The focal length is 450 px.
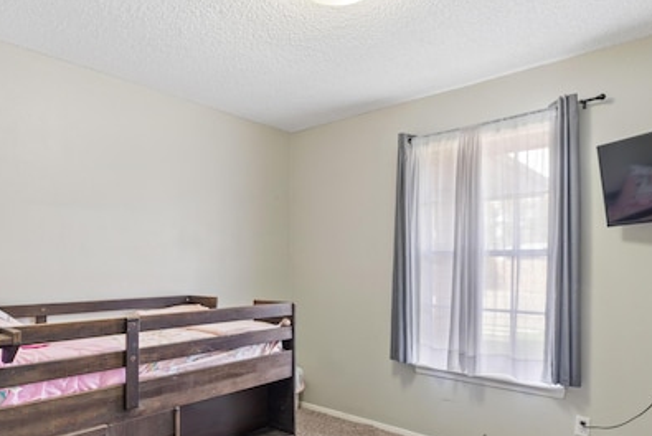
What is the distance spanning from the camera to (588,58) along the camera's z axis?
2.63 meters

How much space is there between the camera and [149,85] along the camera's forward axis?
2981 millimetres

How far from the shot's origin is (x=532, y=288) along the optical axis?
2.63m

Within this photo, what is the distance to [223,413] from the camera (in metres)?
2.20

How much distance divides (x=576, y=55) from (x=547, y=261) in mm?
1154

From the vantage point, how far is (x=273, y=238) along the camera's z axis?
3.82 m

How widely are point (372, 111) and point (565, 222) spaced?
162 cm

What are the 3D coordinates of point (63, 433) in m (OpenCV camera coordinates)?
(-0.94, 0.77, 1.48)

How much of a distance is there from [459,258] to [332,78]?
4.57ft

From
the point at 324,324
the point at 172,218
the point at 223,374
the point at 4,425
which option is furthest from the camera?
the point at 324,324

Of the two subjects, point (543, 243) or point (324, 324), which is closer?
point (543, 243)

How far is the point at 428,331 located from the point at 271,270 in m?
1.42

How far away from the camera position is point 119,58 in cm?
261

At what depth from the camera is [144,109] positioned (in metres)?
2.98

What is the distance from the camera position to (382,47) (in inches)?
99.8

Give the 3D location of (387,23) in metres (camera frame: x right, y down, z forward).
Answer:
(0.29, -0.92, 2.29)

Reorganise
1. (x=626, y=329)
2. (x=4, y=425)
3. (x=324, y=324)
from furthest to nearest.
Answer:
(x=324, y=324) > (x=626, y=329) > (x=4, y=425)

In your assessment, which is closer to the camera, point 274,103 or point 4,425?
point 4,425

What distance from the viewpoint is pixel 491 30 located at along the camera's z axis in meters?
2.38

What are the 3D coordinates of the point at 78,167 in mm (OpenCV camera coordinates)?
(-1463, -287, 2612)

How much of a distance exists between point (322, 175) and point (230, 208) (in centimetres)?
82

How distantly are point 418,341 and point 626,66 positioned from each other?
1.95 meters
